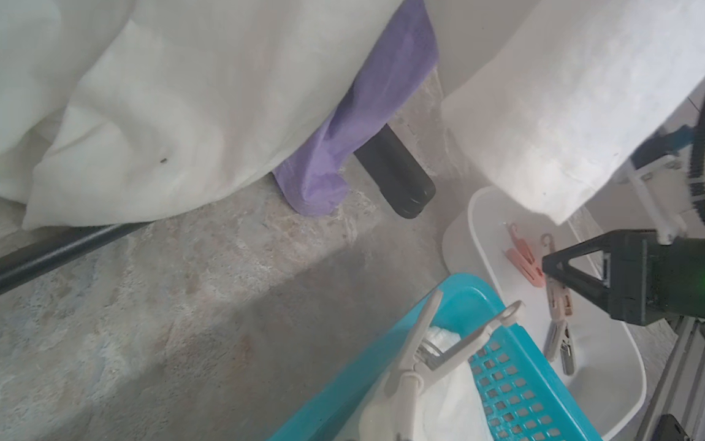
Distance of the surface at (102, 1) from camera < 50 cm? Answer yes or no.
yes
Distance of the surface at (116, 246) from camera < 60 cm? Answer yes or no.
yes
Distance of the surface at (694, 296) from camera < 13 cm? Answer yes or no.
no
